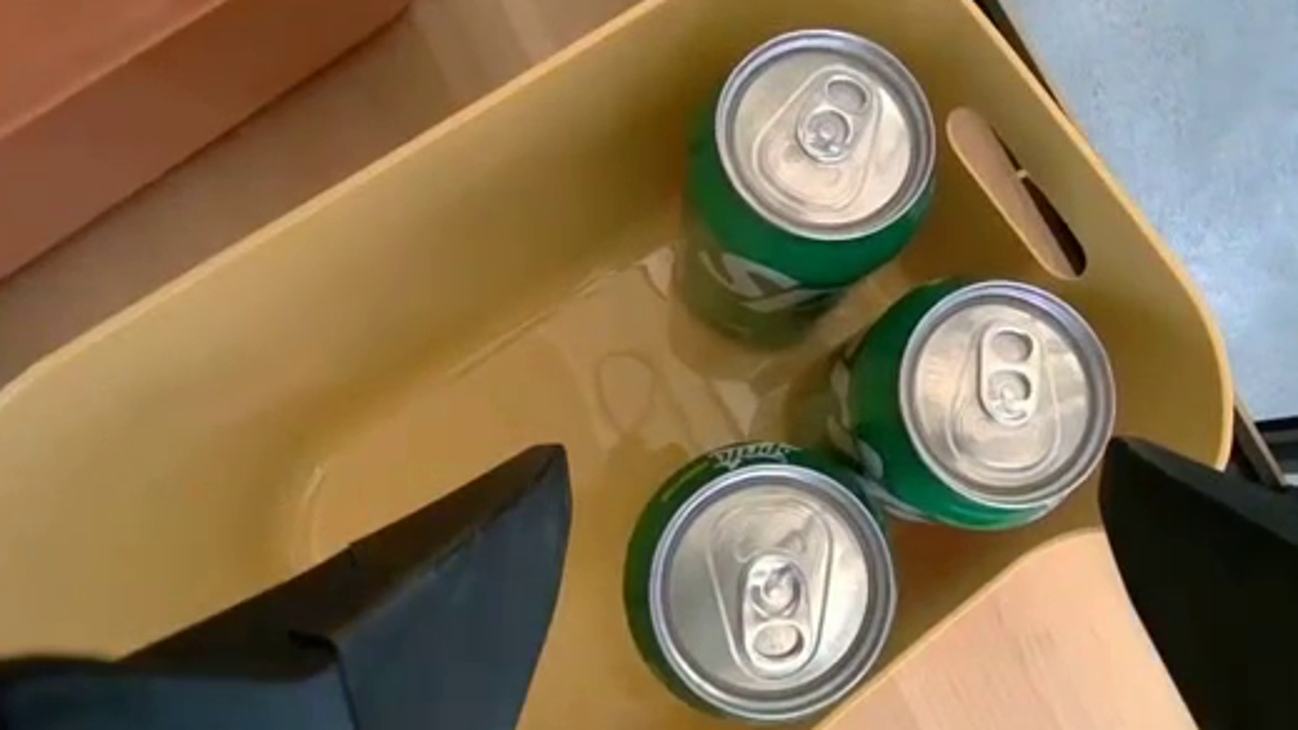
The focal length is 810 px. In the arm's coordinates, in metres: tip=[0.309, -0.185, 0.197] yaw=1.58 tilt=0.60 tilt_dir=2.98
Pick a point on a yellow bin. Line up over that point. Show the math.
Yellow bin: at (193, 441)
Where the gripper would land: (778, 512)
Error right in the picture ≈ -0.156 m
Error up in the picture ≈ 0.020 m
Picture right, in the arm's axes = (cos(yaw), sin(yaw)) = (cos(1.58), sin(1.58)) = (-0.009, 1.000)
Picture up, in the arm's axes = (-sin(yaw), cos(yaw)) = (-1.000, -0.009)
Move = error right · picture right + error up · picture up = -0.156 · (-0.009, 1.000) + 0.020 · (-1.000, -0.009) = (-0.019, -0.156) m
Goal = tip + move = (0.309, -0.185) + (-0.019, -0.156) = (0.290, -0.341) m
Length of the move = √((-0.019)² + (-0.156)²) = 0.157 m
Lined up already (within 0.02 m)? 0.157 ≥ 0.02, so no
